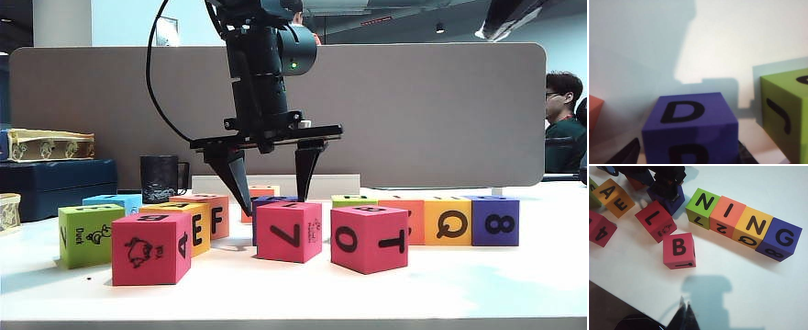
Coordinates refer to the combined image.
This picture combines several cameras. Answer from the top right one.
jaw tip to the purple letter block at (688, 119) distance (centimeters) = 2
